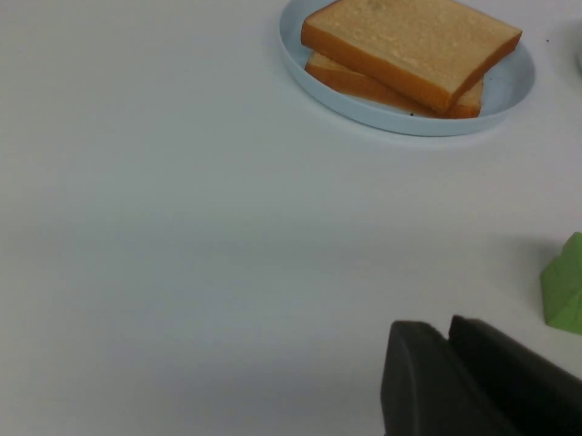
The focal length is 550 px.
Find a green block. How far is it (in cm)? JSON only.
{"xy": [580, 287], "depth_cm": 24.3}
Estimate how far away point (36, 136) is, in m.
0.321
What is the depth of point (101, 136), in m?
0.326
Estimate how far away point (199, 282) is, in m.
0.261
